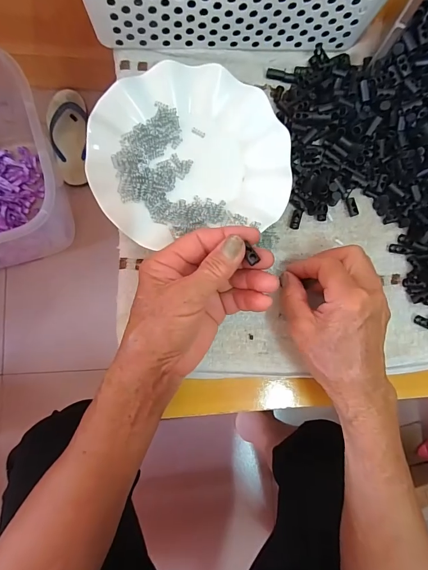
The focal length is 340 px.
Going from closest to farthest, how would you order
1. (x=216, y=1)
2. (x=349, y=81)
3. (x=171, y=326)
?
1. (x=171, y=326)
2. (x=216, y=1)
3. (x=349, y=81)

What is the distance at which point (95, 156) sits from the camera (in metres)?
0.303

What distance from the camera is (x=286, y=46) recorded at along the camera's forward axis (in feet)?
1.145

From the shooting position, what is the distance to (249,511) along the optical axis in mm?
725

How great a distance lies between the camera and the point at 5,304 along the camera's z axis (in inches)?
29.90

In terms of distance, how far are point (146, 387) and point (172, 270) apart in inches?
3.41

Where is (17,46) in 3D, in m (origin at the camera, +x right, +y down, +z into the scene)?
(-0.393, -0.477, 0.675)

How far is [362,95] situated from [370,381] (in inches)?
10.27

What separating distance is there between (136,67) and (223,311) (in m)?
0.263

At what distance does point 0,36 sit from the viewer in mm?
659

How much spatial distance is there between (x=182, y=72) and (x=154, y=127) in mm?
60

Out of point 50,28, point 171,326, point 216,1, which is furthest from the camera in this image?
point 50,28

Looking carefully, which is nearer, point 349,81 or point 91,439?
point 91,439

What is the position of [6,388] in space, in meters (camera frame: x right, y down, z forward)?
(-0.457, 0.228, 0.745)

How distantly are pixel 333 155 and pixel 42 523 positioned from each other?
40.6 cm

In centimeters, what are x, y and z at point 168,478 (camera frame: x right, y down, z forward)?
(-10.7, 45.4, 79.1)

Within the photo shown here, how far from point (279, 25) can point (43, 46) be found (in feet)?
1.963

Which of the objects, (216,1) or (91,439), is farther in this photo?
(216,1)

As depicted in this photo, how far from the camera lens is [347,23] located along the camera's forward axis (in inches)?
12.85

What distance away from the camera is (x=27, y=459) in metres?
0.338

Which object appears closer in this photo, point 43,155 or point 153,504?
point 43,155

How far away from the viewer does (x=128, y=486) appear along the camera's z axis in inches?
11.07

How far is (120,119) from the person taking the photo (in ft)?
1.031
